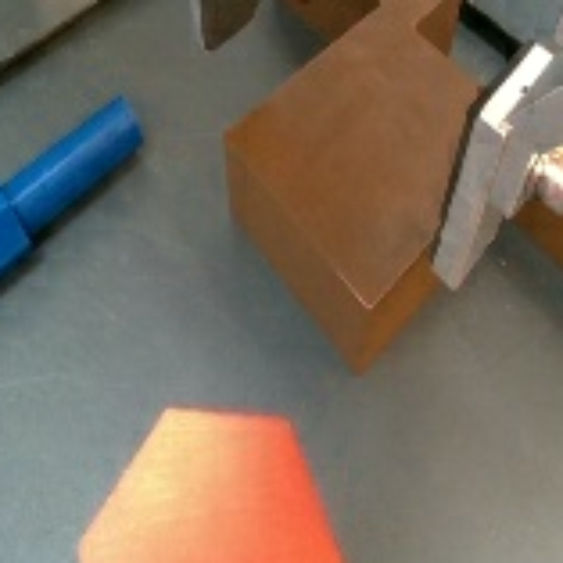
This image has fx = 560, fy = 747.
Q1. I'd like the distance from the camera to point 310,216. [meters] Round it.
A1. Somewhere near 0.15 meters.

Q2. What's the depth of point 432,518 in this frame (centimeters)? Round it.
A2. Estimated at 15 centimeters.

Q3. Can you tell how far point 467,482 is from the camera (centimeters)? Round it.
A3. Close to 15 centimeters.

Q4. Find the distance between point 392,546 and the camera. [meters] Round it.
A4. The depth is 0.15 meters.

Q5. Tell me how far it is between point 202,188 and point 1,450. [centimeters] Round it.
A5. 9 centimeters

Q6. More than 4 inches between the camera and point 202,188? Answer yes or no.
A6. yes

